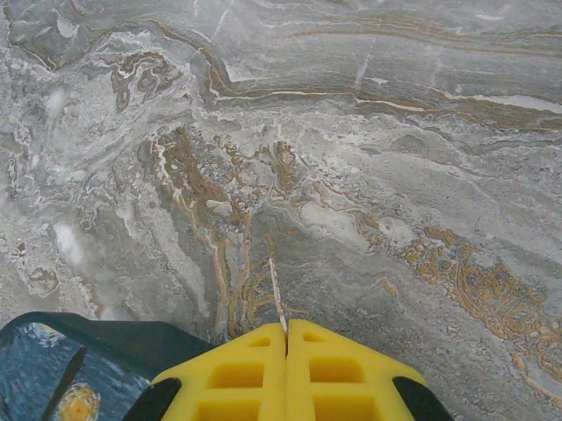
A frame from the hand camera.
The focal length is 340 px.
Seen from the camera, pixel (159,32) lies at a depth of 244 millimeters.
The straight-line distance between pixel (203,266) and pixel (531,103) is 188 millimeters.
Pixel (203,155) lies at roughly 203 millimeters from the camera.
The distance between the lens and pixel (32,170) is 229 millimeters.
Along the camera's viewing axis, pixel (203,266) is 182 millimeters out.
